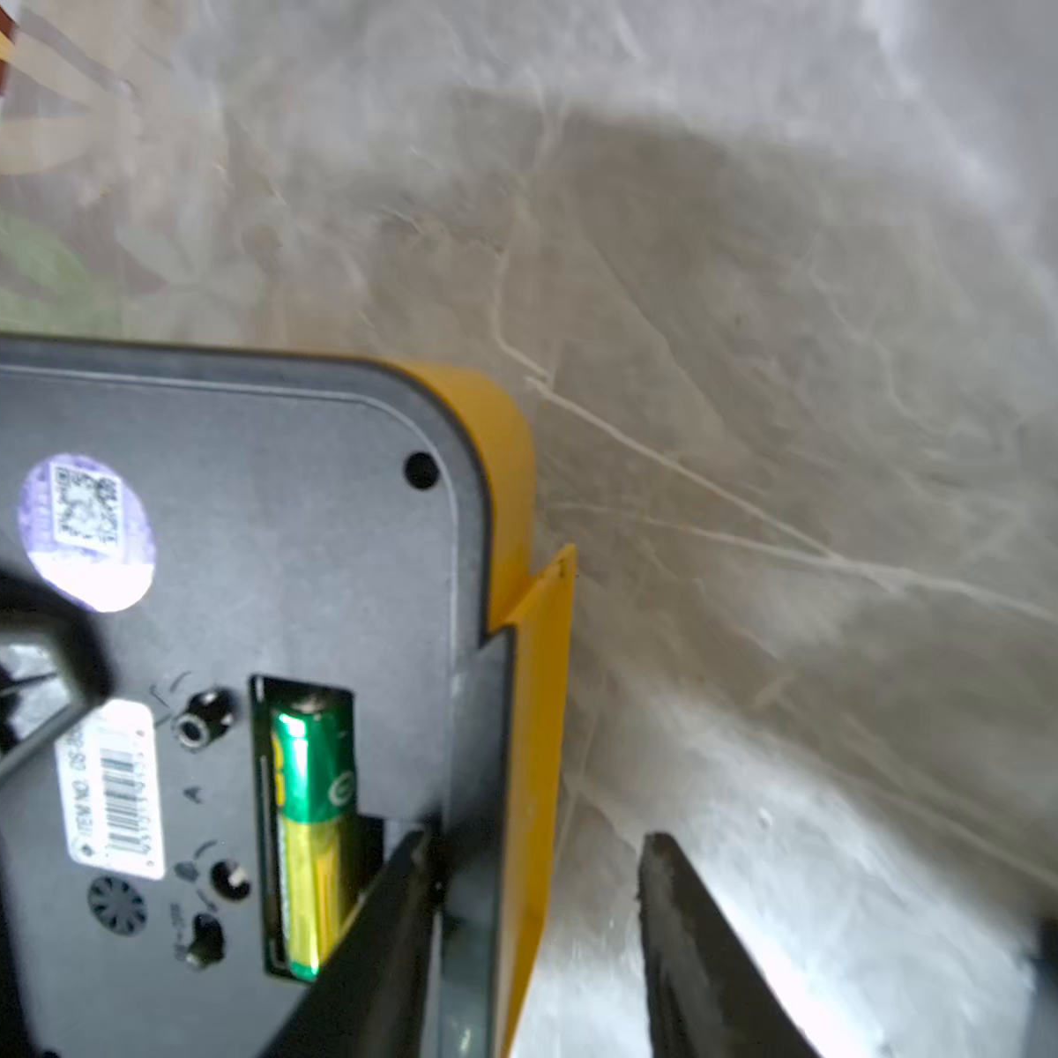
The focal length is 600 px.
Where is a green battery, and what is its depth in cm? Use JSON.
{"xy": [310, 721], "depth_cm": 8.9}
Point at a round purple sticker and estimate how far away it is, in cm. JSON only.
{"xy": [87, 538], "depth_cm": 9.0}
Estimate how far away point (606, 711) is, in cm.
14.3
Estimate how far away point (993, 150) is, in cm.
10.7
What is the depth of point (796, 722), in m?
0.121
